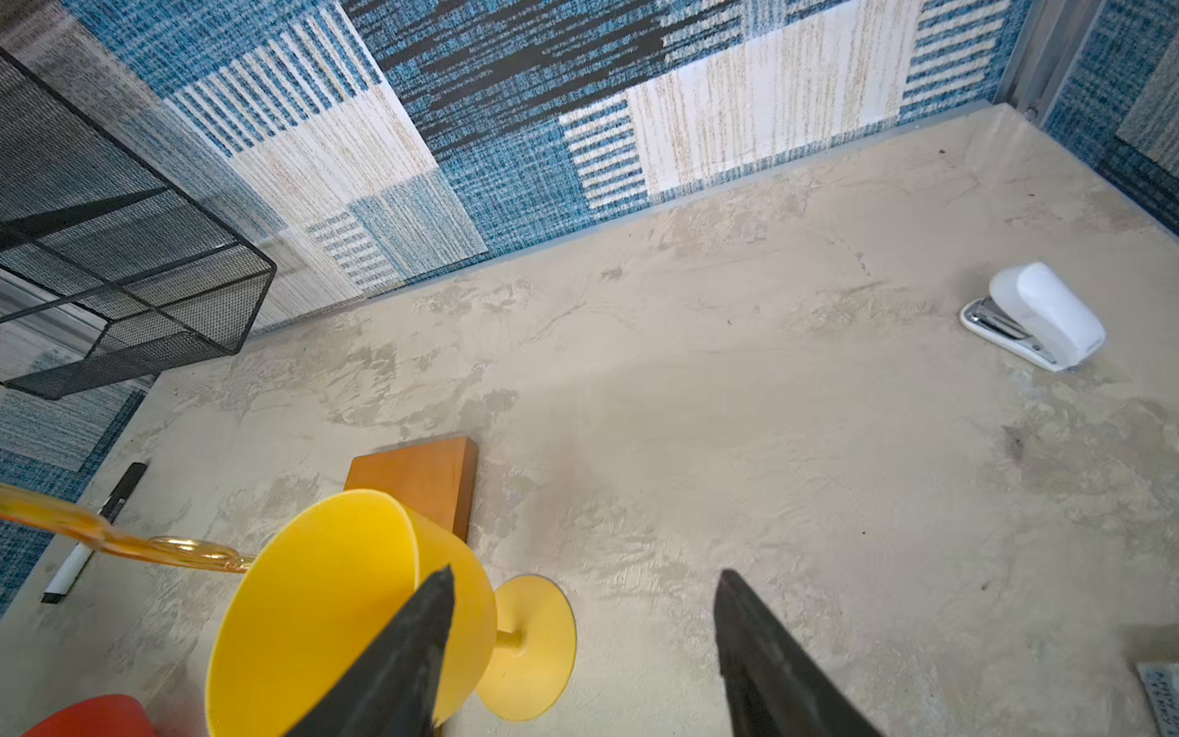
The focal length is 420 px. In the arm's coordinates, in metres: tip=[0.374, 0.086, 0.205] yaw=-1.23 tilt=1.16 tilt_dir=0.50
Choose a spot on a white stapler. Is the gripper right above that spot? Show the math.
White stapler: pixel (1033, 318)
Going straight down, the gripper lands at: (691, 665)
Offset right in the picture ≈ 0.227 m
Offset up in the picture ≈ 0.147 m
Picture right, in the arm's axes = (cos(yaw), sin(yaw)) = (cos(-1.23), sin(-1.23)) = (0.334, -0.942)
Picture up, in the arm's axes = (-sin(yaw), cos(yaw)) = (0.942, 0.334)
Move = offset right × picture right + offset up × picture up = 0.227 × (0.334, -0.942) + 0.147 × (0.942, 0.334) = (0.214, -0.165) m
Goal = tip + move = (0.374, 0.086) + (0.214, -0.165) = (0.588, -0.079) m
Distance to move = √(0.214² + (-0.165)²) = 0.270 m
Lined up (within 0.02 m)? 0.270 ≥ 0.02, so no
